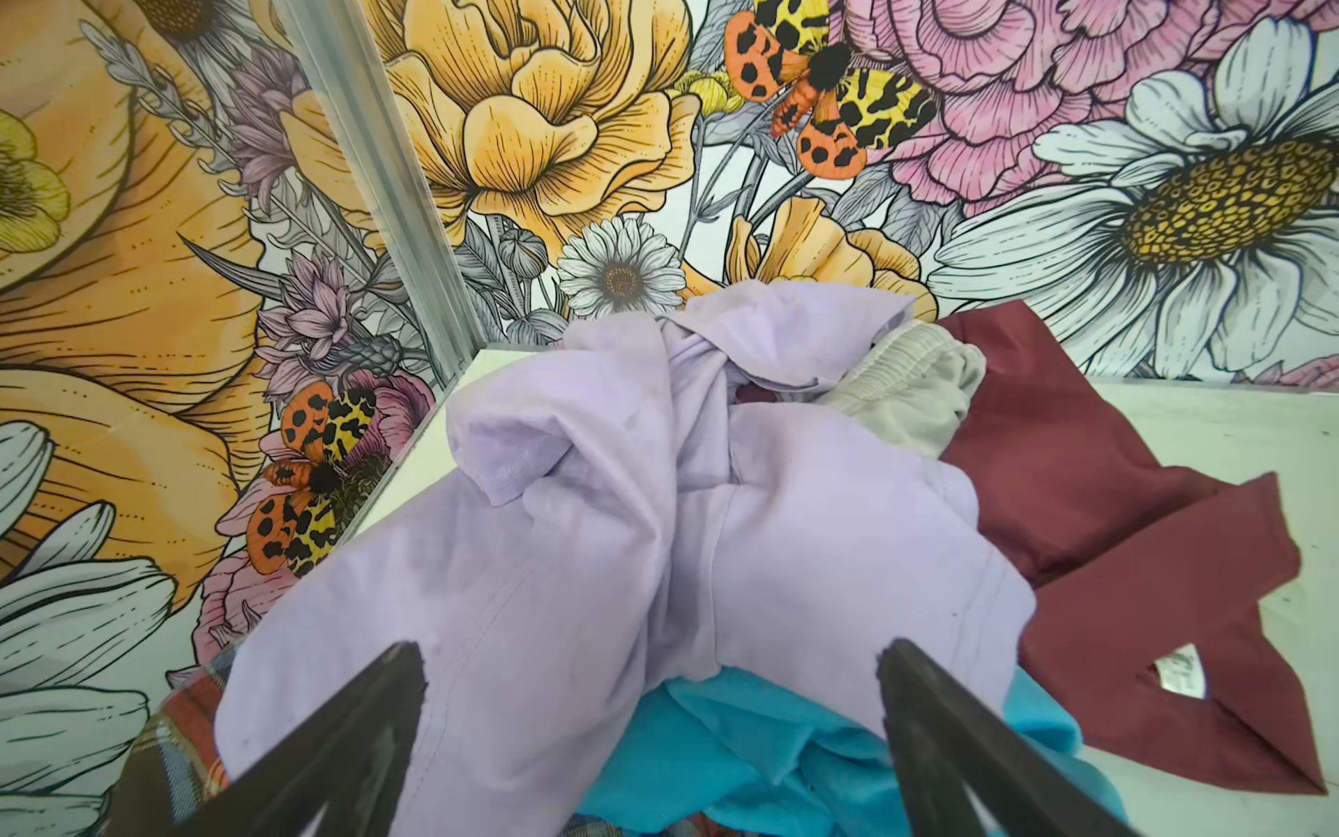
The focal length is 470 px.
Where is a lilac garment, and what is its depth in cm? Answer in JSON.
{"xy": [653, 522], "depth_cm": 17.0}
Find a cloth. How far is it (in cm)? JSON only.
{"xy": [1086, 471], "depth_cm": 22.2}
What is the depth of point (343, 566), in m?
0.209
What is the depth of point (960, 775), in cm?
7.3
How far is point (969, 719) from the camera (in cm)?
7.2
